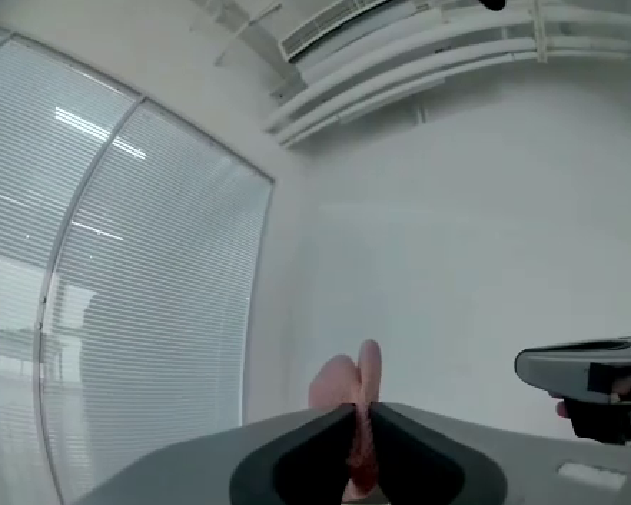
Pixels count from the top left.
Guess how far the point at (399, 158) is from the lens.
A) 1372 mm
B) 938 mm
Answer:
A) 1372 mm
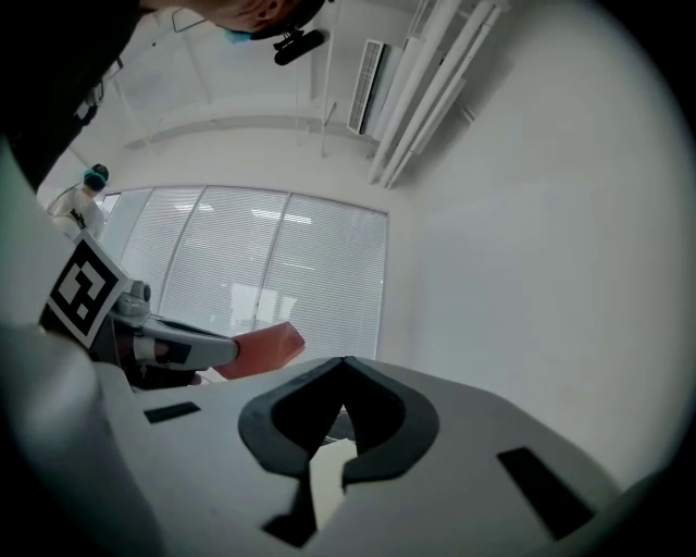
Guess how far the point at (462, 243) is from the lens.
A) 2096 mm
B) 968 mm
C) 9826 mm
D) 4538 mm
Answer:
B) 968 mm
